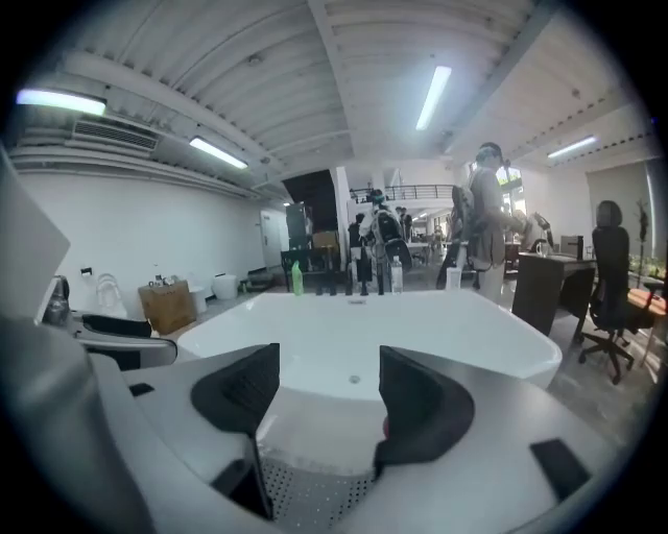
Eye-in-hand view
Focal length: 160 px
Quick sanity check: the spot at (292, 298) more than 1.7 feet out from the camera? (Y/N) Y
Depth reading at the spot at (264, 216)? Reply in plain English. 15.7 feet or so.
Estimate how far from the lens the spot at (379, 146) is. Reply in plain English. Depth: 8.7 feet.
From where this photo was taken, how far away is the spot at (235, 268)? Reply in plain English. It's roughly 11.8 feet from the lens.
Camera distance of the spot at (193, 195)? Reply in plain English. 7.9 feet from the camera.
